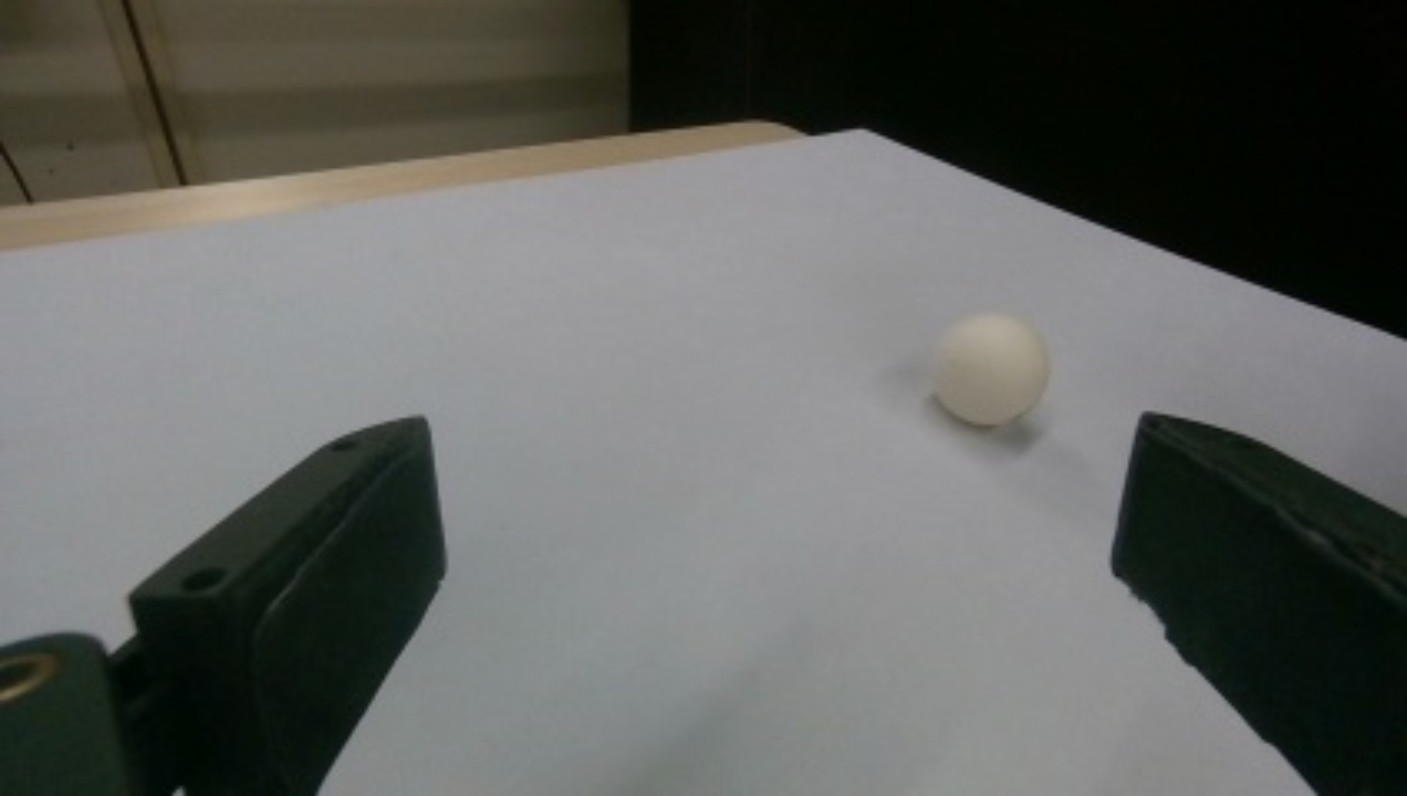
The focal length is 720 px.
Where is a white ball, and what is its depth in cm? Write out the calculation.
Position in the image: (993, 356)
Endpoints: (992, 313), (992, 426)
Span in pixels = 426 - 313 = 113 px
Actual span ~ 3.9 cm
Distance from the camera = focal length * actual span / span in pixels = 720 * 3.9 / 113 = 24.8 cm
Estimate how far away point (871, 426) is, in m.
0.257
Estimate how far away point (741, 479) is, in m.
0.226
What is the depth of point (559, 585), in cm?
18.5
